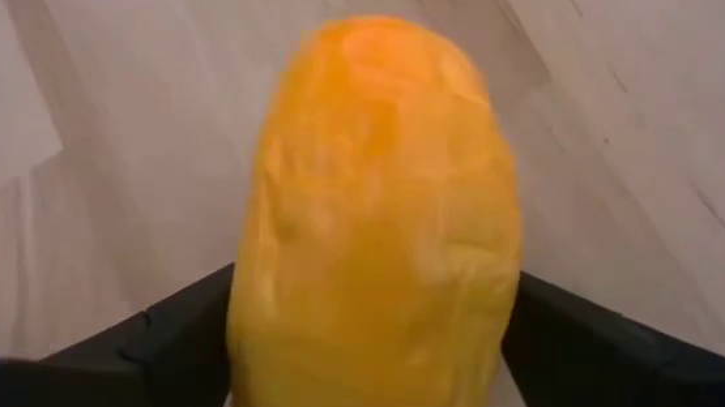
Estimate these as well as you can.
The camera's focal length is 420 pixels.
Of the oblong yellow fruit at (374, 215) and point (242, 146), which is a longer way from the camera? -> point (242, 146)
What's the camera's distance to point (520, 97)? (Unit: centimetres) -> 12.1
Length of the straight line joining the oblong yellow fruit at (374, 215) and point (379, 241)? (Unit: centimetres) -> 0.4
